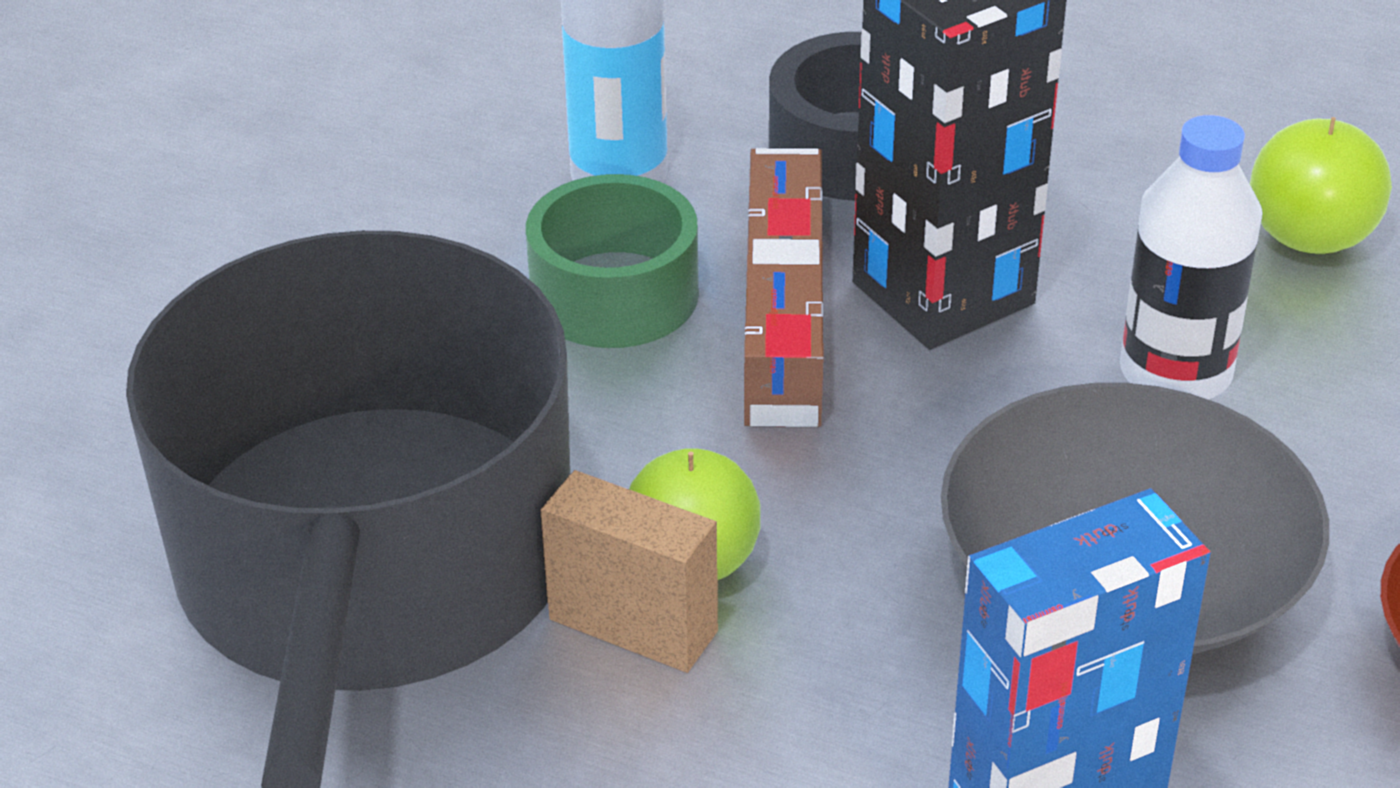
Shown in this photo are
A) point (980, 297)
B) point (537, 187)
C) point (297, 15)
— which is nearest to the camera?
point (980, 297)

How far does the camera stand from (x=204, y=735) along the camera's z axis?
3.505 feet

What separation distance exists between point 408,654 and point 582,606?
0.274ft

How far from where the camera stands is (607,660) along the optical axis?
110.0cm

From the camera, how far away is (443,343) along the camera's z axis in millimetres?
1195

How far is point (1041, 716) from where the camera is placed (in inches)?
35.73

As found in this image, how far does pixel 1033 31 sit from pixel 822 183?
226mm

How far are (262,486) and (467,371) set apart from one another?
0.384 ft

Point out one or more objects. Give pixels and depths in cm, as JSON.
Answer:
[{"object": "bowl", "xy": [1135, 452], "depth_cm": 118.0}, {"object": "box", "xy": [631, 570], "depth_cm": 106.7}]

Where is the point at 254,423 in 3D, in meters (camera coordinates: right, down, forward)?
(-0.225, 0.015, 1.201)

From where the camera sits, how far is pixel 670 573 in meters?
1.055

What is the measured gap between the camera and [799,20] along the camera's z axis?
59.68 inches

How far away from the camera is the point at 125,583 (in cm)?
114.2

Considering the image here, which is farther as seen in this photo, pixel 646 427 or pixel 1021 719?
pixel 646 427

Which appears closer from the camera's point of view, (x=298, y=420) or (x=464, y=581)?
(x=464, y=581)

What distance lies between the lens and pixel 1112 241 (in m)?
1.337

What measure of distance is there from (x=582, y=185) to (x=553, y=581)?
0.932 ft

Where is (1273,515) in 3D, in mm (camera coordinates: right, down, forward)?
(274, 58, 1138)
